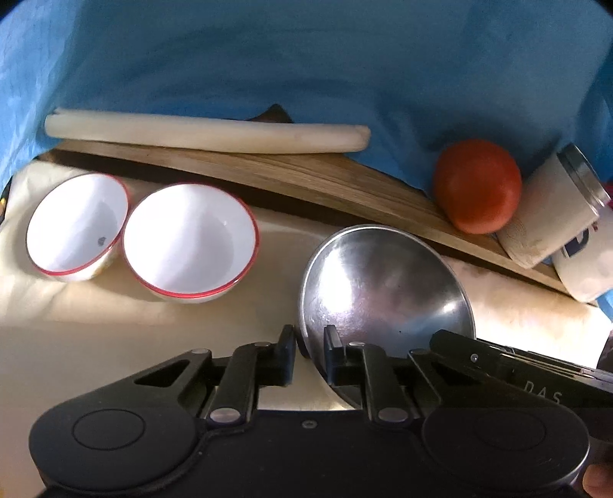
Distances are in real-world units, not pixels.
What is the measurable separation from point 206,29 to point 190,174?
0.377ft

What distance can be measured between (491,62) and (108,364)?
1.233 ft

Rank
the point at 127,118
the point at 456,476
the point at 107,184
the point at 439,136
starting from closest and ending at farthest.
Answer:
the point at 456,476 → the point at 127,118 → the point at 107,184 → the point at 439,136

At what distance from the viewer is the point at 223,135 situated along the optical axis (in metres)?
0.168

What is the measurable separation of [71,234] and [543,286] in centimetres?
55.0

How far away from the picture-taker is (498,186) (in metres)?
0.191

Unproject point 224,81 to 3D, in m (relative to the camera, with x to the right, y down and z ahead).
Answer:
(-0.070, -0.149, 0.193)

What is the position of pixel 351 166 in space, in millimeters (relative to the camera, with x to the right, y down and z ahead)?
(34, -80, 223)

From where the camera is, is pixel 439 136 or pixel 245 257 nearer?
pixel 245 257

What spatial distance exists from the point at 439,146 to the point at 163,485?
11.89 inches

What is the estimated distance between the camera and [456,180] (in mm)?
211

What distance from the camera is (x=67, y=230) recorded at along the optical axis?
16.2 centimetres

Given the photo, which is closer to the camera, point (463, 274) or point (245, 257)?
point (245, 257)

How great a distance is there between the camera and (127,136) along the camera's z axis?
15.2 cm

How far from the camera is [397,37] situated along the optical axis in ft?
0.532

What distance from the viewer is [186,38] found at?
144 mm

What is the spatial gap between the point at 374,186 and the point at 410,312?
104 mm

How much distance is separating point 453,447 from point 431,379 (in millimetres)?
30

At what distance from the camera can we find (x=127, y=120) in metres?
0.147

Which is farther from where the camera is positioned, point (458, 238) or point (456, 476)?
point (458, 238)

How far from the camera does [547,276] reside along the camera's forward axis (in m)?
0.272

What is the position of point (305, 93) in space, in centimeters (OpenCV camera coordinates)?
(-0.3, -14.9, 21.9)

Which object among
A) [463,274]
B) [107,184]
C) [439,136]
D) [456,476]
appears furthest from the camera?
[463,274]
